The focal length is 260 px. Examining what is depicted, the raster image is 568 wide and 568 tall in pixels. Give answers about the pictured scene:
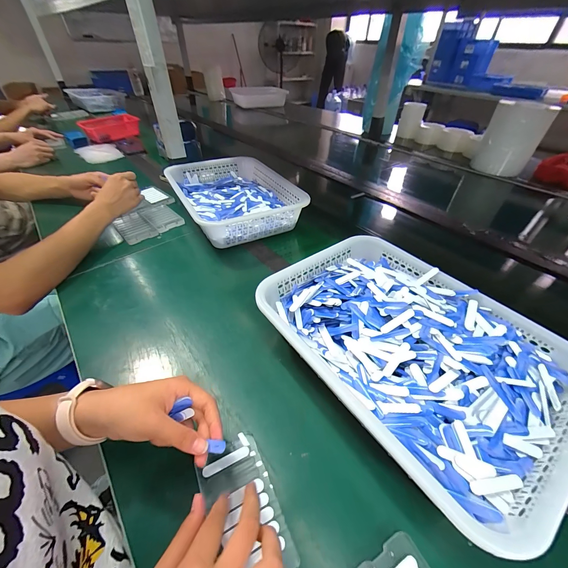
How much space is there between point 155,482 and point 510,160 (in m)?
1.231

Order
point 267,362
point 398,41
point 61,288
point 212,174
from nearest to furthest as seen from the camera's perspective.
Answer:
1. point 267,362
2. point 61,288
3. point 212,174
4. point 398,41

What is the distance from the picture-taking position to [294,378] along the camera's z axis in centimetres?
37.3

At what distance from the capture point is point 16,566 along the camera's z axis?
150mm

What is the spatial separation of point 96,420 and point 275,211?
45.0cm

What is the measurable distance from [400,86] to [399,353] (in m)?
1.287

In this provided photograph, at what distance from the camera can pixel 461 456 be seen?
9.91 inches

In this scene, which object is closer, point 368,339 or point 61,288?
point 368,339

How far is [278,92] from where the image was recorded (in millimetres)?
1664

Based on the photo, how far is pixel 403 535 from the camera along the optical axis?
9.77 inches

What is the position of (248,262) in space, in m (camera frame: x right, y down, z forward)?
(-0.076, -0.045, 0.559)

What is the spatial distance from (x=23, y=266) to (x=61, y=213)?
1.177 feet

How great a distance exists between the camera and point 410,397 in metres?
0.293

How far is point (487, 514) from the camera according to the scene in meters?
0.225

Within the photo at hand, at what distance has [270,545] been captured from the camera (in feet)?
0.674

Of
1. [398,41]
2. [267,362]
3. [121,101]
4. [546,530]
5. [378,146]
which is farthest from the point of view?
[121,101]

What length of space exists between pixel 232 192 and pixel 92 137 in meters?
0.823

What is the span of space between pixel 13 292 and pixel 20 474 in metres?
0.403

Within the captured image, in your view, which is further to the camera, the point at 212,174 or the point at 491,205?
the point at 491,205

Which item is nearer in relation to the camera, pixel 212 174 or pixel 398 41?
pixel 212 174

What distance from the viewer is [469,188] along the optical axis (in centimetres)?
101.3

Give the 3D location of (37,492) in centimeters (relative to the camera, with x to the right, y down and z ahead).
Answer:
(-17.3, 14.6, 18.5)

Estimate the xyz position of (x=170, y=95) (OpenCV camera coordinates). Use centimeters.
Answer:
(-27.6, -45.7, 64.2)
